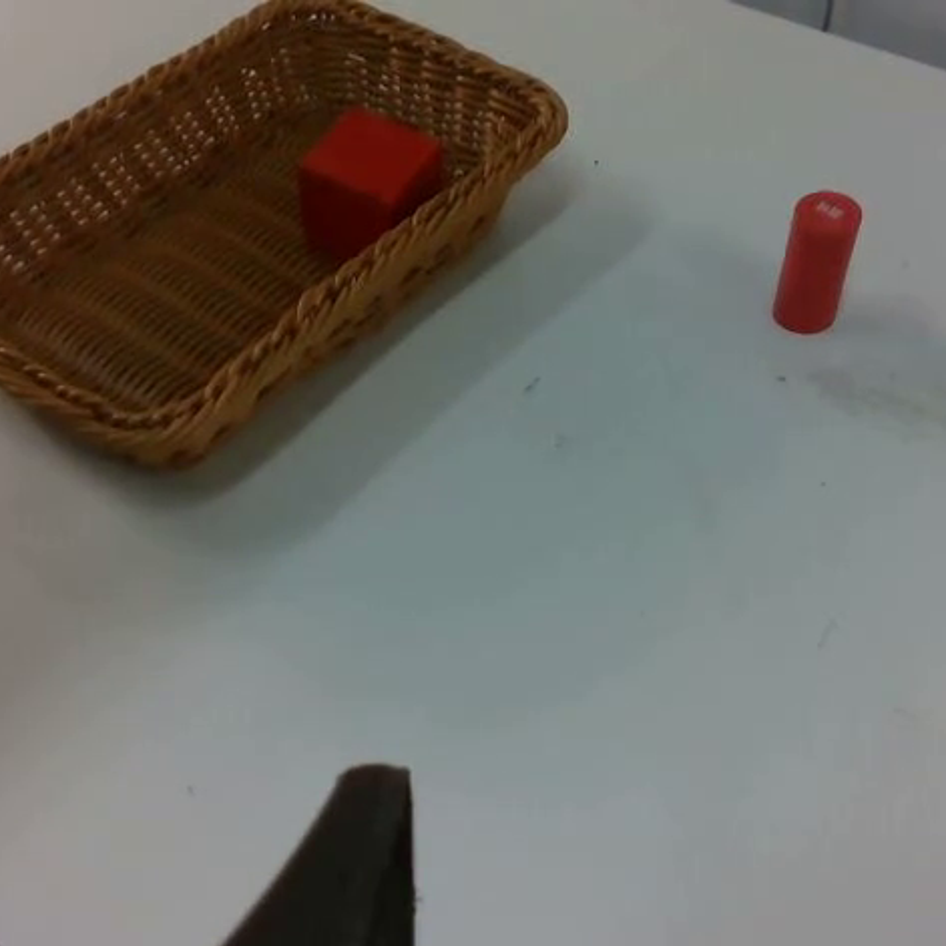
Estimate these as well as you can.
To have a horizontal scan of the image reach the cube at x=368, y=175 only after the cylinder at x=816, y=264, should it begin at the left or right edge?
right
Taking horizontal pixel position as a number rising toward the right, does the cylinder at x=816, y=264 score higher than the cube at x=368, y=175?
yes
